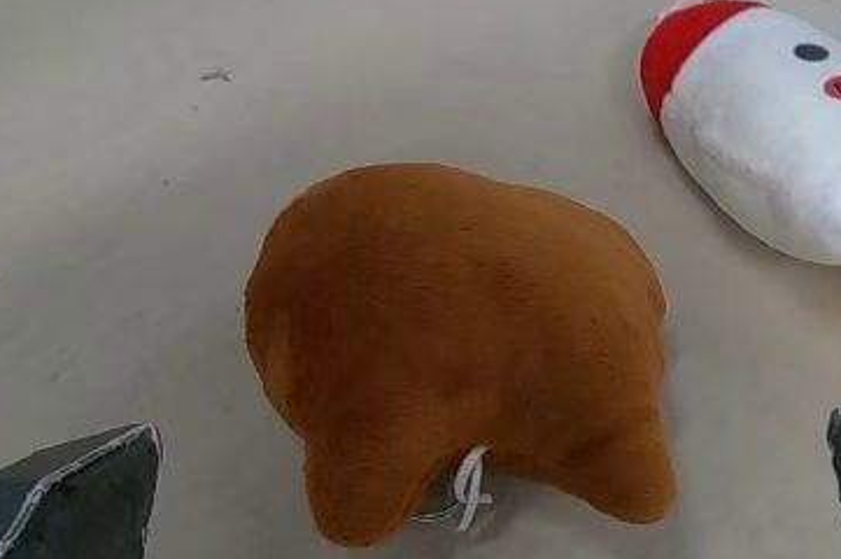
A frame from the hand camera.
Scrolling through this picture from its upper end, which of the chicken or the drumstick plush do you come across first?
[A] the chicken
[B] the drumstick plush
A
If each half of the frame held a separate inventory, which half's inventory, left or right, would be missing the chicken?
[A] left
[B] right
A
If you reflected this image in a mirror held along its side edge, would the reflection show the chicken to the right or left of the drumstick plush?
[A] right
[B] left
B
